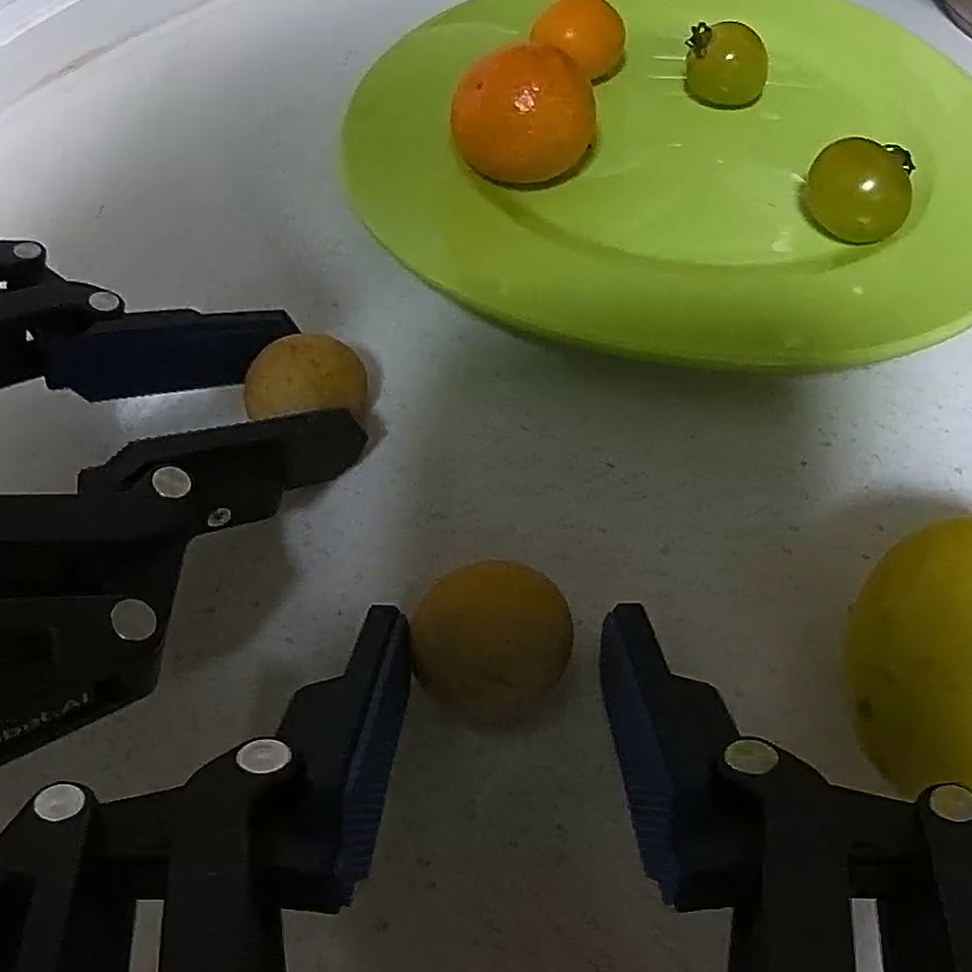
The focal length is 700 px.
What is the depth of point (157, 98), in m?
0.279
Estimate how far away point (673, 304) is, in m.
0.151
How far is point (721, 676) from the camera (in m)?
0.120
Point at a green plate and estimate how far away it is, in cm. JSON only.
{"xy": [927, 300], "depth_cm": 13.9}
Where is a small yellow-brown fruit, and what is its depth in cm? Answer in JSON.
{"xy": [306, 378], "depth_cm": 14.2}
